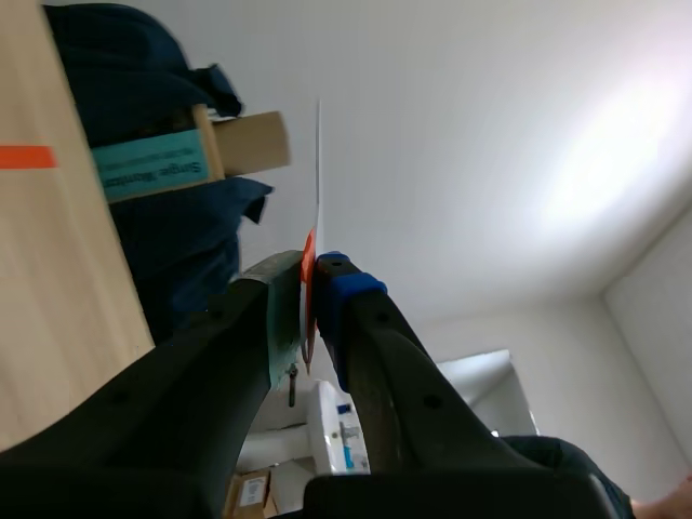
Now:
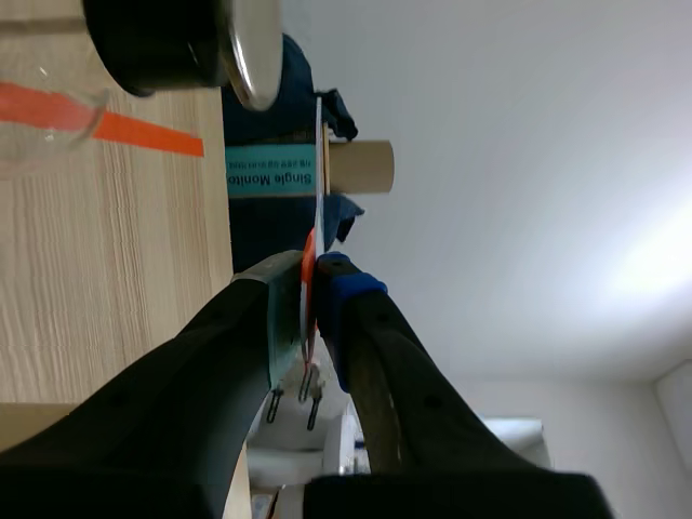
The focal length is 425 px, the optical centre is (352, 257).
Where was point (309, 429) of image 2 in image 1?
[291, 406]
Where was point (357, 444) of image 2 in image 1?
[340, 410]
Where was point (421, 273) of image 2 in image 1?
[364, 234]
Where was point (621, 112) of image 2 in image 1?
[522, 41]
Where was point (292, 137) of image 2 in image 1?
[170, 126]
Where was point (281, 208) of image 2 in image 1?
[172, 203]
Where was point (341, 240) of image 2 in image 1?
[255, 221]
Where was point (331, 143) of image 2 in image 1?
[215, 124]
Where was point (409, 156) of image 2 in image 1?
[323, 120]
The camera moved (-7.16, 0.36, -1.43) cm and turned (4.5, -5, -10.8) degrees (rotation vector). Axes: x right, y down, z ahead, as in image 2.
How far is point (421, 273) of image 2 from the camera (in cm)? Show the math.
In image 1: (364, 234)
Lens distortion: small
Without the rotation = (364, 234) rotated by (-4.5, 5, 10.8) degrees = (402, 273)
Shift in x = 402 - 421 = -19 px
Pixels from centre = 402 - 352 = 50 px
Depth = (focal length · move right - pixels from centre · move ahead) / shift = (425 · (-7.16) - 50 · (-1.43)) / (-19) = (-3043 - (-71.5)) / (-19) = -2971.5 / (-19) = 156.4 cm
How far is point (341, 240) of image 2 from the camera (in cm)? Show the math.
In image 1: (255, 221)
Lens distortion: small
Without the rotation = (255, 221) rotated by (-4.5, 5, 10.8) degrees = (299, 241)
Shift in x = 299 - 341 = -42 px
Pixels from centre = 299 - 352 = -53 px
Depth = (focal length · move right - pixels from centre · move ahead) / shift = (425 · (-7.16) - (-53) · (-1.43)) / (-42) = (-3043 - 75.79) / (-42) = -3118.79 / (-42) = 74.3 cm
